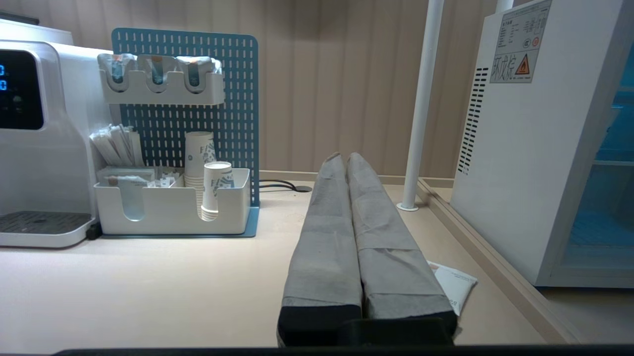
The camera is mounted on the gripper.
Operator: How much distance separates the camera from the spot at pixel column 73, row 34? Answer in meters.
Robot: 0.888 m
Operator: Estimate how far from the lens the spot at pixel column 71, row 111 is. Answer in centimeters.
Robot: 56.8 cm
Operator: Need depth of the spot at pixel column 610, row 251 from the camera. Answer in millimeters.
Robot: 560 mm
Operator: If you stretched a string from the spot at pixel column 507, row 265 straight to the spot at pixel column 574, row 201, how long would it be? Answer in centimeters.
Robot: 15.0 cm
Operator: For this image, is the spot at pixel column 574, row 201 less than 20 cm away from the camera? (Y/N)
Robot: N
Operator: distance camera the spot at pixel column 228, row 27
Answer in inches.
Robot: 35.0 in
